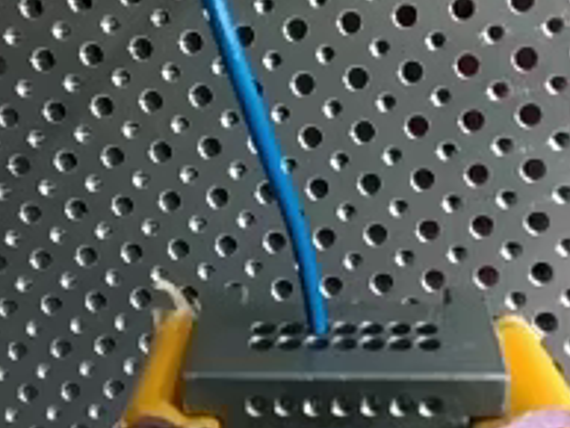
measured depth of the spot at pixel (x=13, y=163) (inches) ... 14.4
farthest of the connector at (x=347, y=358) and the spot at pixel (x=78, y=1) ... spot at pixel (x=78, y=1)
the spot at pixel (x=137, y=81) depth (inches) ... 13.4
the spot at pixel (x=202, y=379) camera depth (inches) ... 4.6
